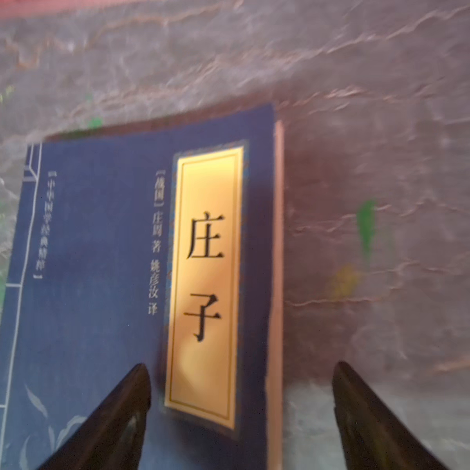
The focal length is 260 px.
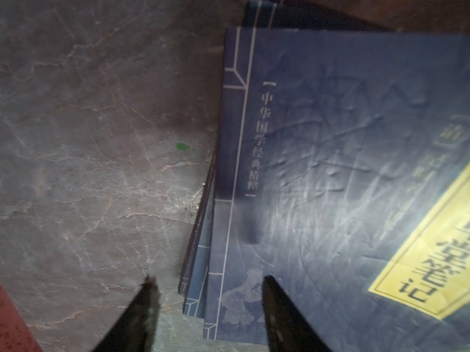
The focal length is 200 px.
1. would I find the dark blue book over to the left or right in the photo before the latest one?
left
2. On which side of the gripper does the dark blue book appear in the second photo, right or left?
right
